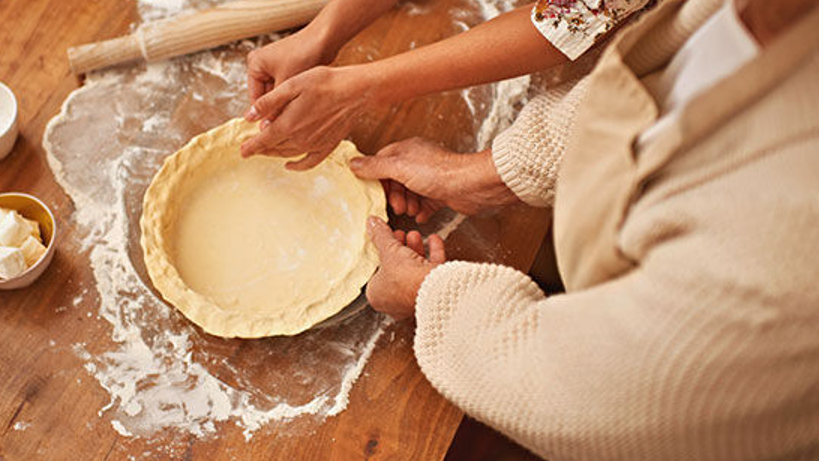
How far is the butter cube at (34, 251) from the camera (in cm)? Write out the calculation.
Edge pixels: (25, 265), (45, 246)
Physical span ≈ 4.1 cm
Apparent span = √((45 - 25)² + (265 - 246)²) = 28 px
Focal length ≈ 800 px
Distance from the camera = focal length · physical span / apparent span = 800 · 4.1 / 28 = 117.1 cm
